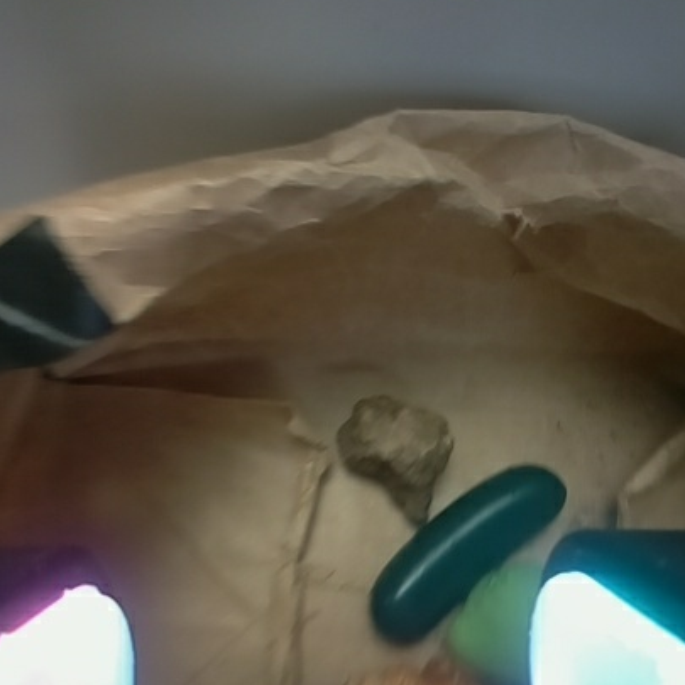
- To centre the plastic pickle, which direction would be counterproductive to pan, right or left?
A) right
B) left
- B
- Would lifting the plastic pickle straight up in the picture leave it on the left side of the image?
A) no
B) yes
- A
